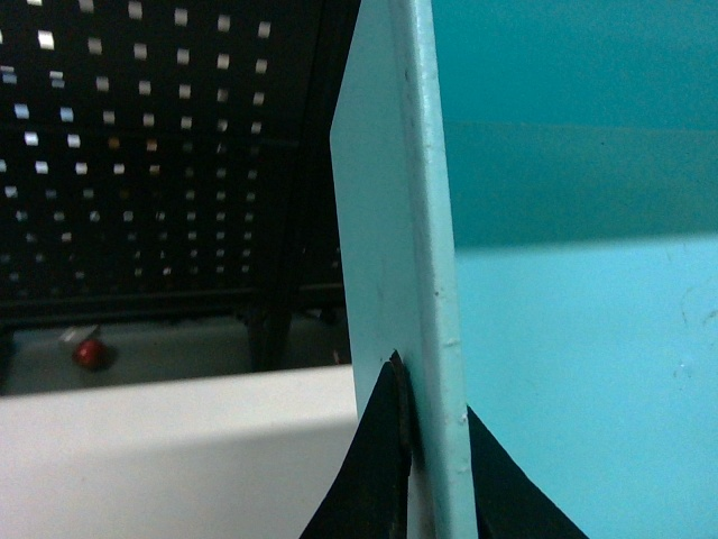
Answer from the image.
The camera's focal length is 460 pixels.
<question>Estimate the distance between the camera and the black perforated panel at (145, 156). Reply in plain English.</question>
<answer>I'd estimate 53.9cm.</answer>
<question>Pixel (94, 237) further away than pixel (232, 436)?</question>
<answer>yep</answer>
